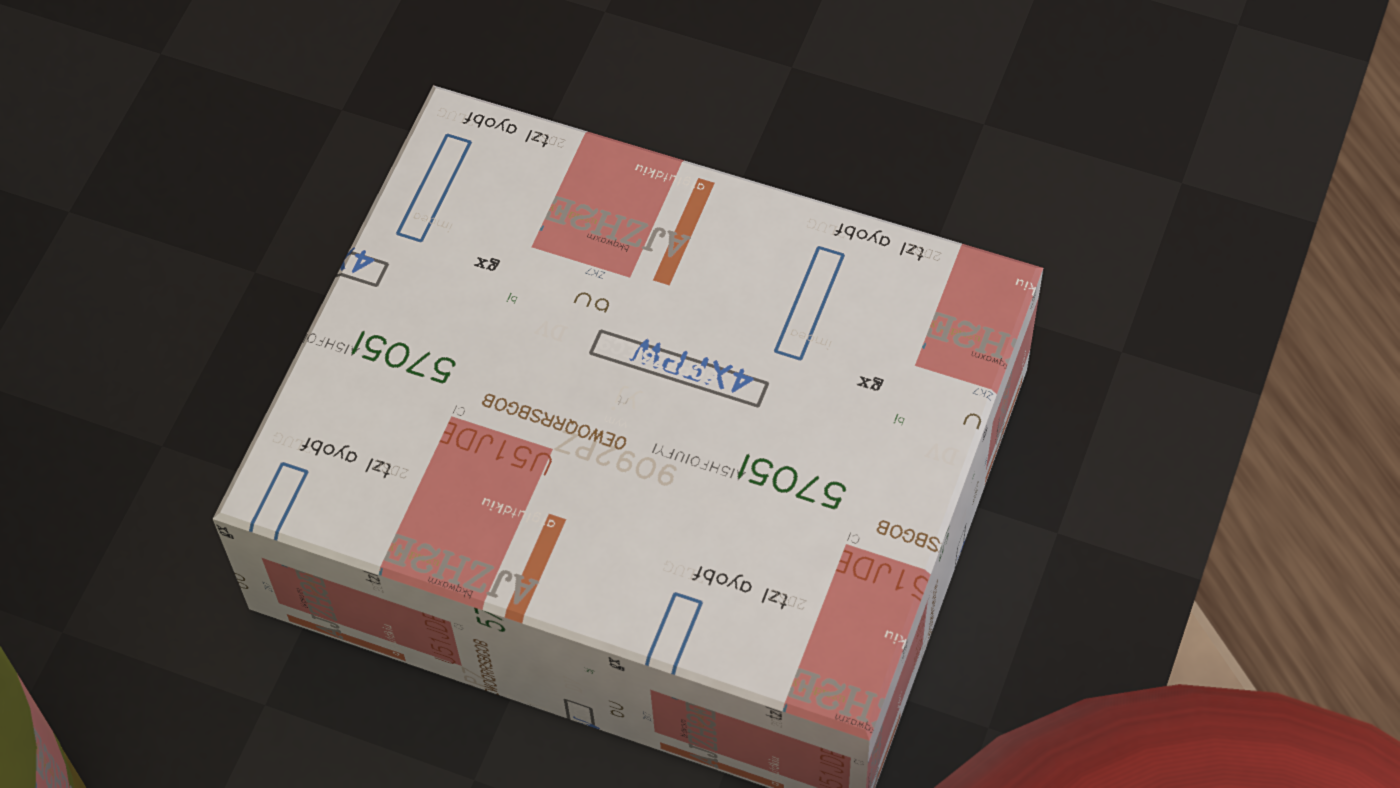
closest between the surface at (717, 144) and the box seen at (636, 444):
the box seen at (636, 444)
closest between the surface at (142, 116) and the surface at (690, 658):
the surface at (690, 658)
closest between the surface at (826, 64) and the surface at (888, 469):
the surface at (888, 469)
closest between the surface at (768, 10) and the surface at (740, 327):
the surface at (740, 327)
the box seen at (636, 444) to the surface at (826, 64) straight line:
8.6 cm
